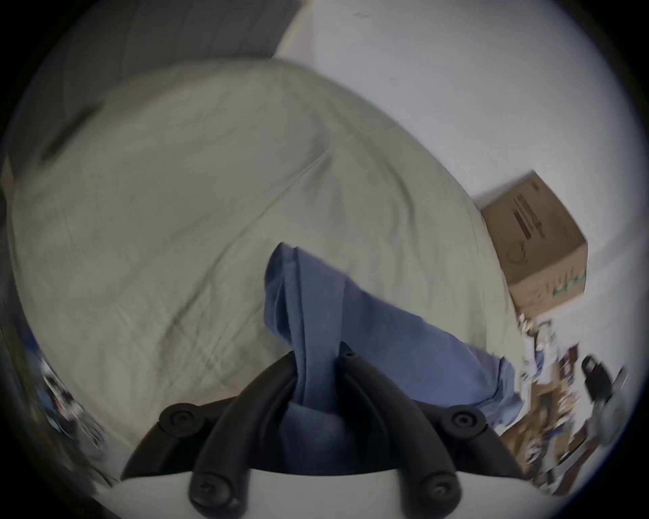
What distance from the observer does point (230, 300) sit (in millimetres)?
134

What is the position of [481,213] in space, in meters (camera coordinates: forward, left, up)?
(0.939, -0.997, 0.300)

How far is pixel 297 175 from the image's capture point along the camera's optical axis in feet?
0.732

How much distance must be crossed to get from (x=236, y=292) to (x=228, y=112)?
28.3 cm

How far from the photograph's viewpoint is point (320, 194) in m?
0.229

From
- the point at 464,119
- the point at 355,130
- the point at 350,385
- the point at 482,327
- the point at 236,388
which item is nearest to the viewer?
the point at 350,385

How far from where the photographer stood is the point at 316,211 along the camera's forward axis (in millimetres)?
213

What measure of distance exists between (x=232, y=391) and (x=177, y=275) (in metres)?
0.096

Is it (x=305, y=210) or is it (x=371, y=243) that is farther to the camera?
(x=371, y=243)

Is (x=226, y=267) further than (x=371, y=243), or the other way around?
(x=371, y=243)

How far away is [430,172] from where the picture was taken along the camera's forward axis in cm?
57.1

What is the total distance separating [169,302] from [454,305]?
385 mm

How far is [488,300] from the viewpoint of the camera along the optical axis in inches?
15.36

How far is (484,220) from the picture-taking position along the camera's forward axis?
89.4 centimetres

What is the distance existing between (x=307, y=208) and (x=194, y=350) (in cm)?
17.5

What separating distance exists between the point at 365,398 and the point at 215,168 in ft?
0.761

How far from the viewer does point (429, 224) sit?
0.353 metres

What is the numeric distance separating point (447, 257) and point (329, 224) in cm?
27.1

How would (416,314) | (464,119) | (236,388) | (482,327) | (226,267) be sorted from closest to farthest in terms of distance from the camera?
(236,388)
(226,267)
(416,314)
(482,327)
(464,119)

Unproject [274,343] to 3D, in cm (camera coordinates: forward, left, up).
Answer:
(13.7, 3.9, -6.5)

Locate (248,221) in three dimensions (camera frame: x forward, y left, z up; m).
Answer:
(0.168, 0.071, 0.037)

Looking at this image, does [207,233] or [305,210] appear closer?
[207,233]

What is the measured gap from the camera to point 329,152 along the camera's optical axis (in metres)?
0.284
